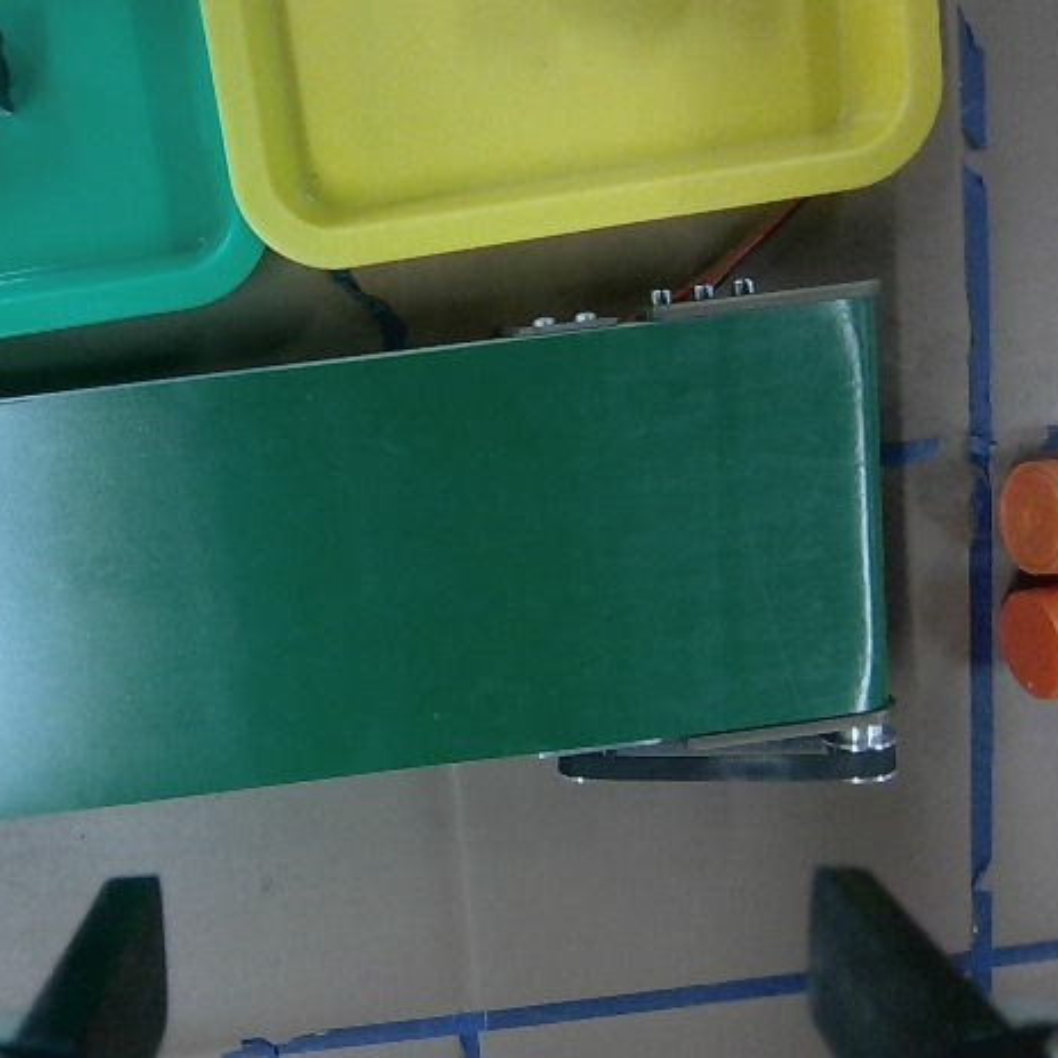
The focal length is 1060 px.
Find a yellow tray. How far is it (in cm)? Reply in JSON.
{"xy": [414, 110], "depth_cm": 40.6}
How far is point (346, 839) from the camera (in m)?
0.462
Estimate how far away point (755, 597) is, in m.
0.373
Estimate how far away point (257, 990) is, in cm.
47.4
